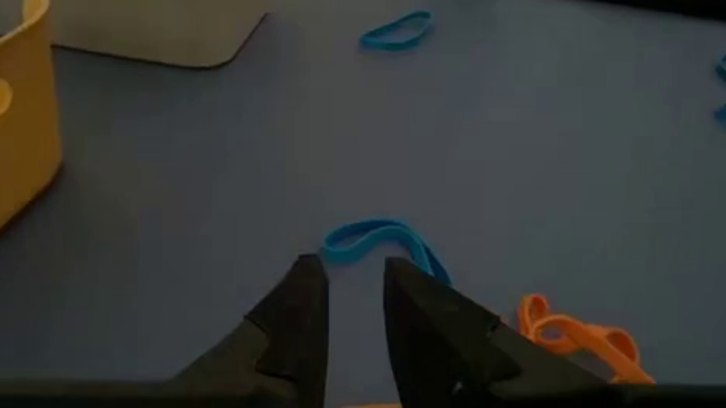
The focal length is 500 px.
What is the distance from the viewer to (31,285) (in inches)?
7.15

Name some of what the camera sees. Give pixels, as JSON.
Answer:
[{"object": "blue rubber band", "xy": [349, 252]}]

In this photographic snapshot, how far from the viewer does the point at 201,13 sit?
0.28m

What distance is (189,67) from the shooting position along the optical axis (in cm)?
31.2

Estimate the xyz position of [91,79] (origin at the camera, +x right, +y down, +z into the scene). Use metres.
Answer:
(-0.167, -0.077, 0.291)

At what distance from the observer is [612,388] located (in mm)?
41

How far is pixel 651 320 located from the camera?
8.22 inches

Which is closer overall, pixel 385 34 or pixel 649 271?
pixel 649 271

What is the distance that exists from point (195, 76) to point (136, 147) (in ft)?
0.25

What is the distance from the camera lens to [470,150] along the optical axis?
0.28 meters

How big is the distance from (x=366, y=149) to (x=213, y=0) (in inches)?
4.94

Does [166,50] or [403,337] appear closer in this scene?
[403,337]

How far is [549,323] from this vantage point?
0.610ft

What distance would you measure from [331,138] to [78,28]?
0.18 metres

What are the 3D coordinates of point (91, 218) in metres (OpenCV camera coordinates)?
(-0.120, 0.007, 0.210)

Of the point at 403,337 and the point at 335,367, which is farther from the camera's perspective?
the point at 335,367

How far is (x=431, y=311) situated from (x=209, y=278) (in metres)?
0.14

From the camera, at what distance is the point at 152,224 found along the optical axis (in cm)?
21.2
